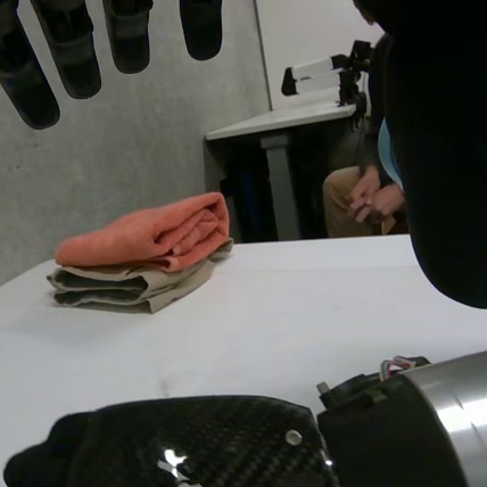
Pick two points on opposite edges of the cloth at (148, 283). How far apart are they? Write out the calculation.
Real size ≈ 24.3 cm
Endpoints: (55, 299), (211, 273)
Apparent size = √((211 − 55)² + (299 − 273)²) = 158 px
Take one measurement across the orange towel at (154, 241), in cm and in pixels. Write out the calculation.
Real size ≈ 25.7 cm
Endpoints: (63, 265), (228, 222)
Apparent size = √((228 − 63)² + (265 − 222)²) = 171 px
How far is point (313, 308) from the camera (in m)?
0.529
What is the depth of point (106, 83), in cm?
123.9
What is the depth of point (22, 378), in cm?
50.0
